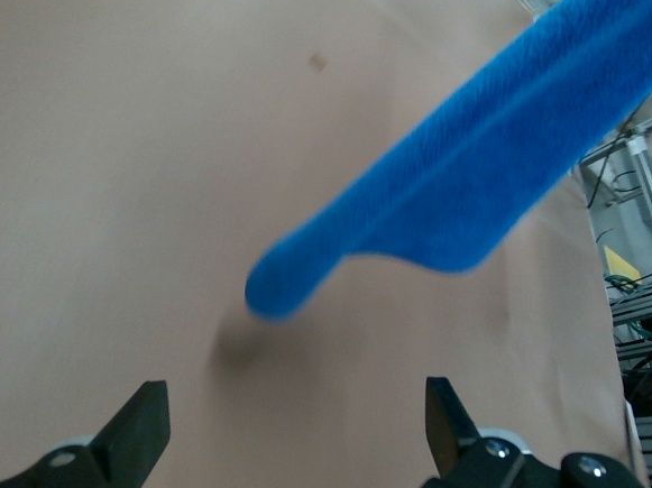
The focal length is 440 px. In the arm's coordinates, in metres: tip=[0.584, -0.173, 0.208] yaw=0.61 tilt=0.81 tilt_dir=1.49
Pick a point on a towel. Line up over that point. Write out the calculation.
Towel: pixel (492, 173)
Where the gripper would land: (154, 426)
Gap right in the picture ≈ 0.121 m
Gap up in the picture ≈ 0.129 m
Picture right, in the arm's axes = (cos(yaw), sin(yaw)) = (cos(0.61), sin(0.61)) = (0.820, 0.573)
Picture up, in the arm's axes = (-sin(yaw), cos(yaw)) = (-0.573, 0.820)
Move = gap right · picture right + gap up · picture up = 0.121 · (0.820, 0.573) + 0.129 · (-0.573, 0.820) = (0.025, 0.175) m
Target = tip + move = (0.584, -0.173) + (0.025, 0.175) = (0.609, 0.002) m
Distance to move = √(0.025² + 0.175²) = 0.177 m
Lined up to begin with (within 0.02 m)? 0.177 ≥ 0.02, so no
